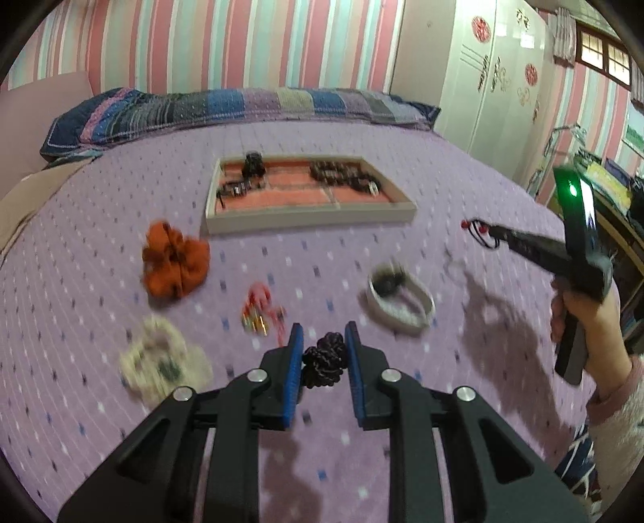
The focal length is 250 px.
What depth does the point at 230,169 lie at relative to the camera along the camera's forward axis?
480mm

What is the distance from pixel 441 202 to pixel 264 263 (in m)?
0.425

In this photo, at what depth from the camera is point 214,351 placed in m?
0.196

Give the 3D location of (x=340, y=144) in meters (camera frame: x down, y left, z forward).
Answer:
(-0.382, -0.058, 0.728)

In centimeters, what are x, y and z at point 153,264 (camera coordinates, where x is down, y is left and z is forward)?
(0.0, 18.4, 22.4)

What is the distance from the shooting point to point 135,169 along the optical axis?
50.2cm

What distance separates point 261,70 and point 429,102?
3.726 ft

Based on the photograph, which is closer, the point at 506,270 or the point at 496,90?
the point at 506,270

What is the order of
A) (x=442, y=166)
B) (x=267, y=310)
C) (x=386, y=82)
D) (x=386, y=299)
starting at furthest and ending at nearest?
(x=386, y=82)
(x=442, y=166)
(x=386, y=299)
(x=267, y=310)

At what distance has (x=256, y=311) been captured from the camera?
0.231m

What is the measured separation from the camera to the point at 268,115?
946mm

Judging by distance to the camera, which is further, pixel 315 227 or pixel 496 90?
pixel 496 90

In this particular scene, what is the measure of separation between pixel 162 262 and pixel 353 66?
6.301ft

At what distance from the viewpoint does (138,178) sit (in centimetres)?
45.8

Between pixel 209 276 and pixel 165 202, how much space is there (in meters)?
0.240

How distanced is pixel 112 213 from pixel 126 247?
14.9 cm

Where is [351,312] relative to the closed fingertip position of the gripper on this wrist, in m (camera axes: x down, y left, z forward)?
(0.015, -0.030, 0.120)

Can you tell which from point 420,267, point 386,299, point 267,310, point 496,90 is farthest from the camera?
point 496,90

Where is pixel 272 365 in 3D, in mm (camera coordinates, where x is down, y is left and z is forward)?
(37, 19, 85)

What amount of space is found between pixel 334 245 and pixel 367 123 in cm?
109.2

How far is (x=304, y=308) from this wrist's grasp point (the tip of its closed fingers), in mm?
119

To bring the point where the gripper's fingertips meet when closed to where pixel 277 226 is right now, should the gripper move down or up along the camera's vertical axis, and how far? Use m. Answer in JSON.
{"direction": "up", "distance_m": 0.087}

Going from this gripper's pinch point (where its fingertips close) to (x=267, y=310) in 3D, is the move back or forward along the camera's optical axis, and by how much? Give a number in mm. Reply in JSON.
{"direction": "forward", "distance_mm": 108}

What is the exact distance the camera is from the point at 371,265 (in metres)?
0.310

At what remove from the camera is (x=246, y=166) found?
1.495 ft

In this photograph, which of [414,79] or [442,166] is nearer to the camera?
[442,166]

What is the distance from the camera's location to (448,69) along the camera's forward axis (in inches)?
39.92
